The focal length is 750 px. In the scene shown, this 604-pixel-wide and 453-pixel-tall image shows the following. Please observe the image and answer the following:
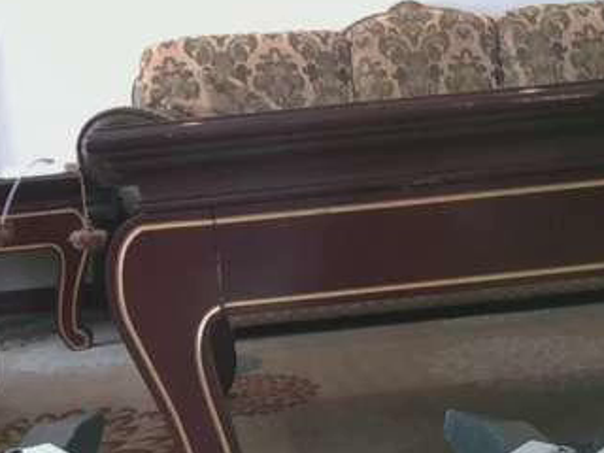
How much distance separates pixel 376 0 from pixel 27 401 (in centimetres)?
202.5

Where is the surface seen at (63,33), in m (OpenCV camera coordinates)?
(-0.908, -0.734, 2.784)

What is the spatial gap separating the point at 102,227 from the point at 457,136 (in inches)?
55.95

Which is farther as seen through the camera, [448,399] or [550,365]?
[550,365]

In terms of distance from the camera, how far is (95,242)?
198.3 cm

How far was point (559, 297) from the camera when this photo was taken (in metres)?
2.09

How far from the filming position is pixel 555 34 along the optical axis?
2677 millimetres

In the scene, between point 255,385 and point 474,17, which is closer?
point 255,385

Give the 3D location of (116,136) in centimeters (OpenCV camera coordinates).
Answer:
(-18.3, -8.7, 72.0)

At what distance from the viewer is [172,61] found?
8.363ft

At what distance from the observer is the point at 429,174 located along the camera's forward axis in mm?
801

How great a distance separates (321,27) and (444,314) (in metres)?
1.32

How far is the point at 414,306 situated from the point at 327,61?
3.282 ft

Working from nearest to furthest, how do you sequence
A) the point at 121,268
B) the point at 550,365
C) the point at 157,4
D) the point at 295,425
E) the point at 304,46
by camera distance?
the point at 121,268
the point at 295,425
the point at 550,365
the point at 304,46
the point at 157,4

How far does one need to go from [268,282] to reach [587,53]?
7.284ft

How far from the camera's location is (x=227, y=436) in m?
0.81

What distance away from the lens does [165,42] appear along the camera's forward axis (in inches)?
101.58

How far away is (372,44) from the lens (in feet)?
8.71

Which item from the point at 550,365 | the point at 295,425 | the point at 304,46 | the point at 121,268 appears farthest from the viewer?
the point at 304,46

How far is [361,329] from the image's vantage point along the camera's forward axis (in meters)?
2.05

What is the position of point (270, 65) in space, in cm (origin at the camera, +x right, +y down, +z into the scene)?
(-11.1, -55.1, 258.1)

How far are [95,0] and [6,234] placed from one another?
1.39m

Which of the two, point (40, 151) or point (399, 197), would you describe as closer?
point (399, 197)
